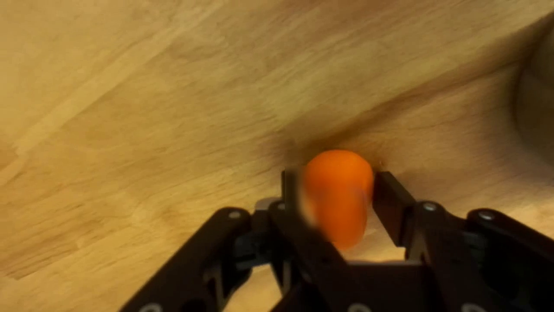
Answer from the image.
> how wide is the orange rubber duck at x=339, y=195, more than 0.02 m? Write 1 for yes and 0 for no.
1
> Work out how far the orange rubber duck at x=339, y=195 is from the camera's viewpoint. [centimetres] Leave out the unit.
14.6
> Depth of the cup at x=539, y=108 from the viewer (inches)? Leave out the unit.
5.4
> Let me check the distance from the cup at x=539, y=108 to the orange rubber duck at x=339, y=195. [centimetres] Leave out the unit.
9.3
